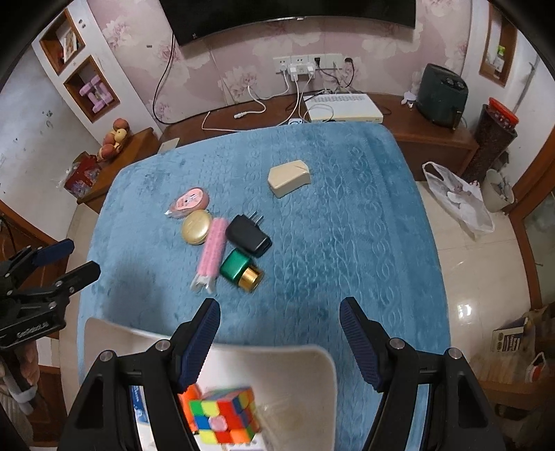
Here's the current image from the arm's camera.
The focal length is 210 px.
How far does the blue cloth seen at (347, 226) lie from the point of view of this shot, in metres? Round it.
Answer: It's roughly 0.27 m from the lens.
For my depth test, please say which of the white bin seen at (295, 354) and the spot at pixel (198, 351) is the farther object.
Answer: That's the white bin seen at (295, 354).
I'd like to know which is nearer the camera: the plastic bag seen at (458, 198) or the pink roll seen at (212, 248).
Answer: Pretty sure it's the pink roll.
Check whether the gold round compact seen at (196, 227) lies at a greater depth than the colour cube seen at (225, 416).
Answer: yep
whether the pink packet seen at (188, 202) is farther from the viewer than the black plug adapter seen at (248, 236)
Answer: yep
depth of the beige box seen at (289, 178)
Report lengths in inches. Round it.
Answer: Close to 11 in.
